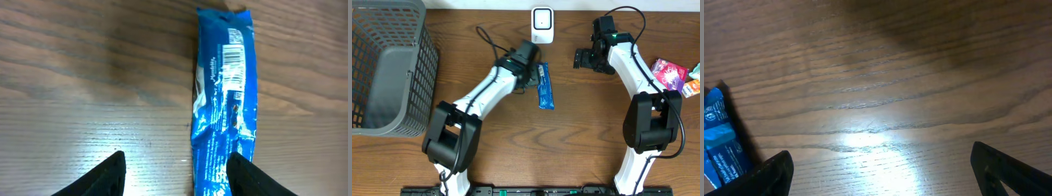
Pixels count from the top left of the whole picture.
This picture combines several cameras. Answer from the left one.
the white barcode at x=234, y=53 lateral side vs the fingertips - Right.
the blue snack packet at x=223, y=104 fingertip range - 6.4 cm.
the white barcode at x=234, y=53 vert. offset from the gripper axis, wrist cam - Up 4.5 cm.
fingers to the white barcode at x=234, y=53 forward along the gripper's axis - 6.0 cm.
